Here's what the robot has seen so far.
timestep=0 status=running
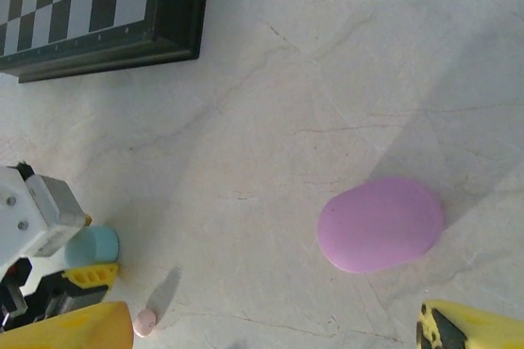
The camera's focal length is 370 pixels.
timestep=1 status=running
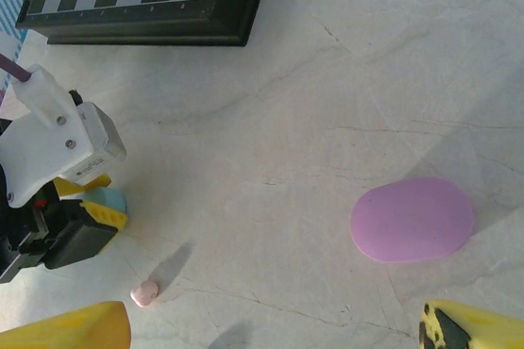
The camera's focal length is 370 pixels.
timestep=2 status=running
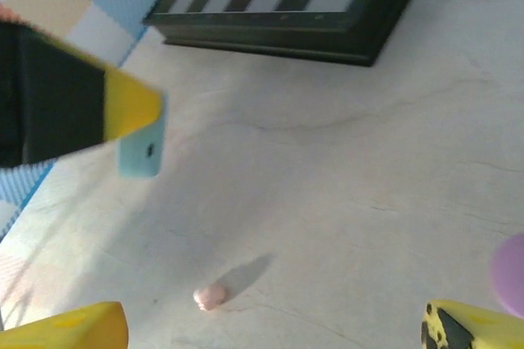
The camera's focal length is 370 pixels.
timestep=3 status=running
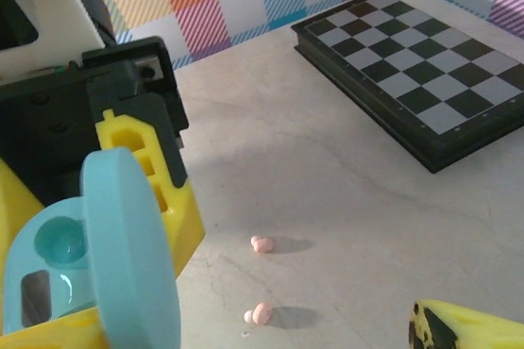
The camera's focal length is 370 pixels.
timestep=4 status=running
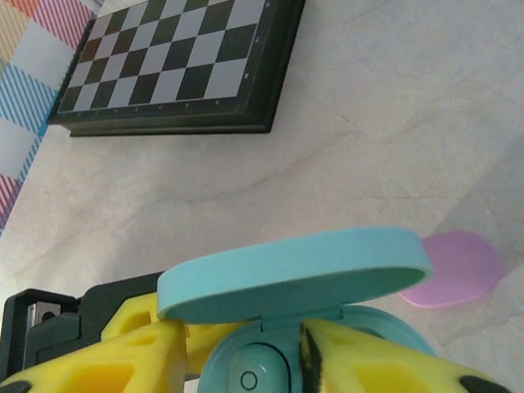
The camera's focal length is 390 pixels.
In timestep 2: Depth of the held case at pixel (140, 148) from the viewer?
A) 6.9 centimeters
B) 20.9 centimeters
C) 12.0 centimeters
B

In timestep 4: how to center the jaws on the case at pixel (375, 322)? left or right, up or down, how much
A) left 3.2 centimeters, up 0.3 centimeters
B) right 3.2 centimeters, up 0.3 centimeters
B

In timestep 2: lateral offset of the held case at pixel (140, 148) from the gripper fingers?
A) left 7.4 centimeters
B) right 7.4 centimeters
A

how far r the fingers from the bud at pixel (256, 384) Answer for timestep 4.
1.0 centimeters

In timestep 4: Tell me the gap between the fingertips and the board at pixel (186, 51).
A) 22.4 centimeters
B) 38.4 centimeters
B

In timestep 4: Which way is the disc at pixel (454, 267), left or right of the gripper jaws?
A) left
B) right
B

